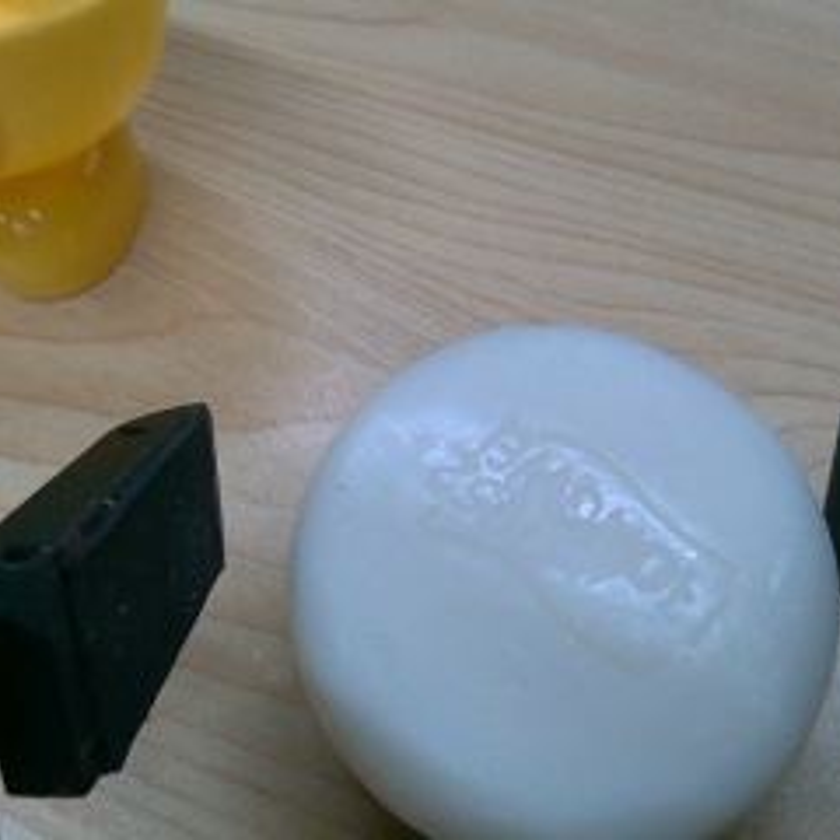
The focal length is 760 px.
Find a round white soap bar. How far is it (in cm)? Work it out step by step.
Pixel: (565, 586)
Opposite edges: (292, 584), (834, 584)
Apparent span = 834 - 292 = 542 px
Real span: about 6.1 cm
Depth = focal length * real span / apparent span = 760 * 6.1 / 542 = 8.6 cm
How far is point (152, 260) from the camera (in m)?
0.15
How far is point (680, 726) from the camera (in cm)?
7.7
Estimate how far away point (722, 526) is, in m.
0.09
